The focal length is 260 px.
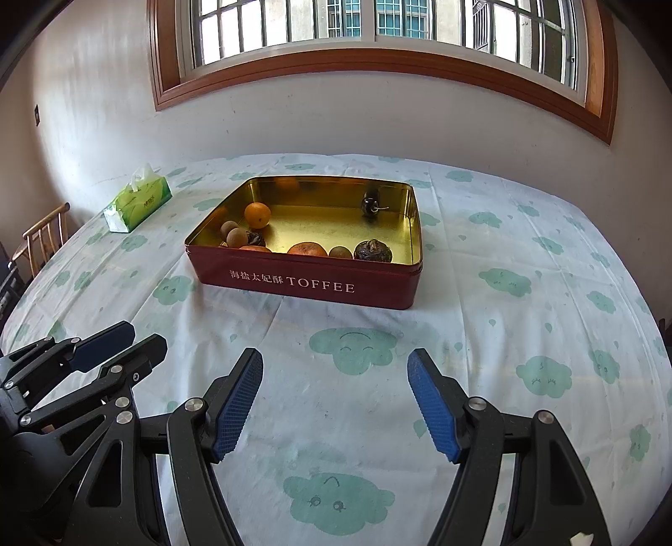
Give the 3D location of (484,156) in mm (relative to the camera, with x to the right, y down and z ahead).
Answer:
(410, -352, 555)

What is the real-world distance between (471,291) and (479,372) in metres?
0.095

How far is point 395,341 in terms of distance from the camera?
0.680ft

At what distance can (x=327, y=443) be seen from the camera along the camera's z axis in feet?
0.493

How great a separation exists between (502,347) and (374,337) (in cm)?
12.0

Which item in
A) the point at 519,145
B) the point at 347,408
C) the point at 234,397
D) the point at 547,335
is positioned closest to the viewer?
the point at 234,397

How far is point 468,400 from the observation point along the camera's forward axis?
0.073 meters

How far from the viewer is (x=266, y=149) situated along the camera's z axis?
0.704m

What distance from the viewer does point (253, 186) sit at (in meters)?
0.355

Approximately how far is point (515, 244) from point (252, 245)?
0.350 m

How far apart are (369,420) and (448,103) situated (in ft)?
2.299

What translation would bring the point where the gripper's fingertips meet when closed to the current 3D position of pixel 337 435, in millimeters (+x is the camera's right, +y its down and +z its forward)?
(1, 65, 25)

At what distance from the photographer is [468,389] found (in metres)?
0.170

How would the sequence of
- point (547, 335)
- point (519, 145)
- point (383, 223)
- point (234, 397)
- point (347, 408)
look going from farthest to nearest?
point (519, 145), point (383, 223), point (547, 335), point (347, 408), point (234, 397)

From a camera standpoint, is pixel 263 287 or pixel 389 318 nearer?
pixel 389 318

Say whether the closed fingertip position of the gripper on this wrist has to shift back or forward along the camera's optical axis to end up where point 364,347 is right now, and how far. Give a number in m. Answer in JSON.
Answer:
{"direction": "forward", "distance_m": 0.075}

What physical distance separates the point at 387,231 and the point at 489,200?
0.250 metres

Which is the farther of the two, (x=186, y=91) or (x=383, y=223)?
(x=186, y=91)

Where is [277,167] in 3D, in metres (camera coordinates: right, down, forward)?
(-0.123, -0.256, 0.512)

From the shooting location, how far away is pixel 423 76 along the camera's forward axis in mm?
460

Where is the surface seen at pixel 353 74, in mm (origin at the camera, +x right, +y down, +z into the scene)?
(48, -544, 501)

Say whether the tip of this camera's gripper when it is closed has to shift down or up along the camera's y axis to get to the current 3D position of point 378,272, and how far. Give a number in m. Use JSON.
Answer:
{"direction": "up", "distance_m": 0.047}

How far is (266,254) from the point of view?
0.214 metres

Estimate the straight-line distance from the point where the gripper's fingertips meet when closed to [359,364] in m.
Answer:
0.071

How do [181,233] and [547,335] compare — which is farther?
[181,233]

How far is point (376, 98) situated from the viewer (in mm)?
535

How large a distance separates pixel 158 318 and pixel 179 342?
4.9 cm
